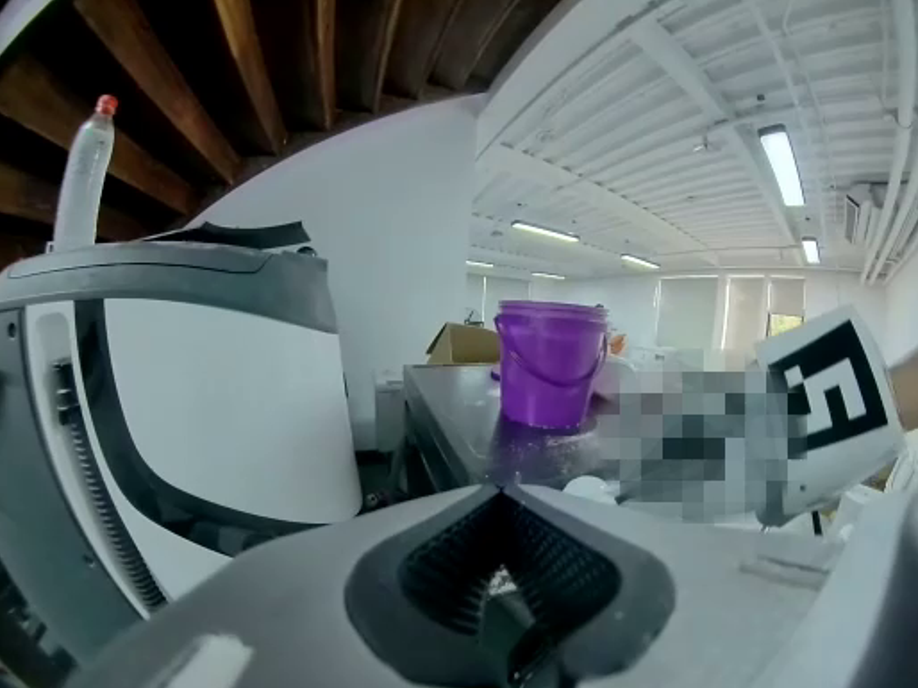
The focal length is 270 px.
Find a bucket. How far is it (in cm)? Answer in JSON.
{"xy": [547, 363], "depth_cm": 33.4}
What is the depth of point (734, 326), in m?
3.95
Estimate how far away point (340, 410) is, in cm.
36.2
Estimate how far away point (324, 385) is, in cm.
31.9
